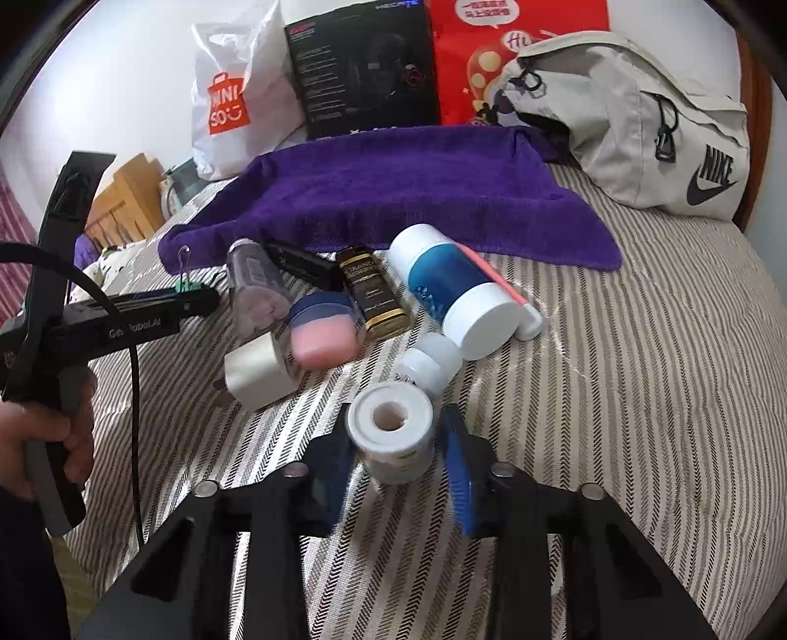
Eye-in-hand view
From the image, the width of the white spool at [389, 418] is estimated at 3 centimetres.
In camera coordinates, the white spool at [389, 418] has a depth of 10 centimetres.
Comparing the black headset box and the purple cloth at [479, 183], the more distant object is the black headset box.
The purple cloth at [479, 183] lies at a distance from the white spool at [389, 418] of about 24 centimetres.
